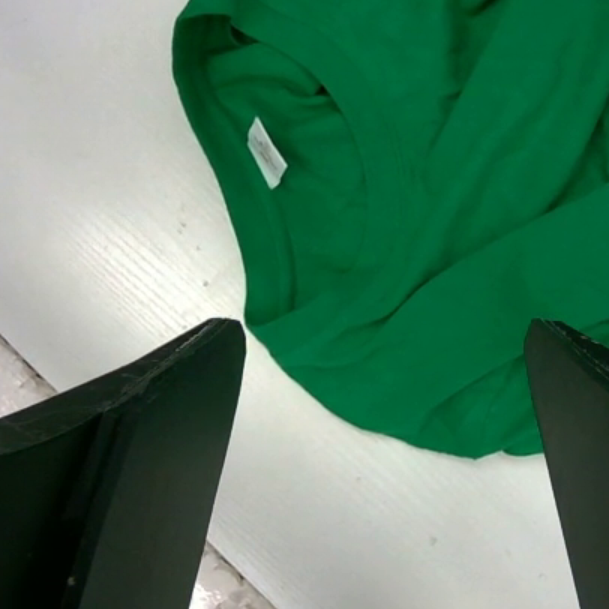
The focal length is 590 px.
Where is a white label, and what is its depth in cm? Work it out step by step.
Location: (269, 158)
Edge pixels: (252, 124), (280, 180)
Apparent size = √((280 - 252)² + (180 - 124)²) = 63 px
Actual size ≈ 3.3 cm
Depth = focal length × actual size / apparent size = 590 × 3.3 / 63 = 30.9 cm
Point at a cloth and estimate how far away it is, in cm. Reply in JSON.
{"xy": [482, 113], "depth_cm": 29.9}
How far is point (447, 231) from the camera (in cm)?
30.4
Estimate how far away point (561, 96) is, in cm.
28.8
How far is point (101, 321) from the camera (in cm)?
33.5
